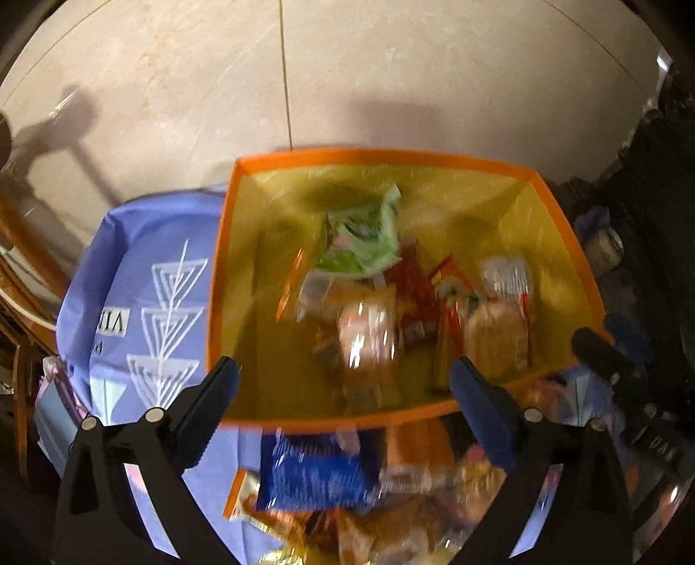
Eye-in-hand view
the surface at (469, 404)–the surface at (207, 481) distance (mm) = 257
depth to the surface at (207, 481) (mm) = 187
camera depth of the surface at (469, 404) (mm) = 81
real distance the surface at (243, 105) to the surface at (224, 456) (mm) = 355
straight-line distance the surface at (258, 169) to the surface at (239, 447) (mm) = 261
